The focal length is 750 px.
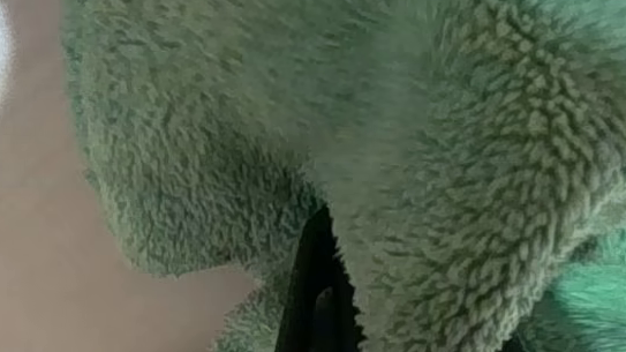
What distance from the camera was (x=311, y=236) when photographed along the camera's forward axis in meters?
0.12

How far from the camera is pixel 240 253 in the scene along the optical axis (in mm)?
135

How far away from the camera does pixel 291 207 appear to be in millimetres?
128

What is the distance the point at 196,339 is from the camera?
162 millimetres

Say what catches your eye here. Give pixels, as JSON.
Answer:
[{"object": "green cloth", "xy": [479, 96]}]

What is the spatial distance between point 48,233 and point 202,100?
5.5 centimetres

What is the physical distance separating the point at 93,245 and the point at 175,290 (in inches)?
0.78

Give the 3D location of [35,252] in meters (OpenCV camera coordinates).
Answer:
(-0.059, 0.016, 0.159)

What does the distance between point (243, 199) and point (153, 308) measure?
0.150ft

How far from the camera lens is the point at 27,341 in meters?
0.16

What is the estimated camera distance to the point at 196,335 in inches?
6.39

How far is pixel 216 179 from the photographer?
130 mm

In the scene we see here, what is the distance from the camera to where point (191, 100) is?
0.13 meters

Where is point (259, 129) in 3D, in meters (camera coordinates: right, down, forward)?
(-0.009, -0.007, 0.124)

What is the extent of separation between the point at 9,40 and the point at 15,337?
63 millimetres
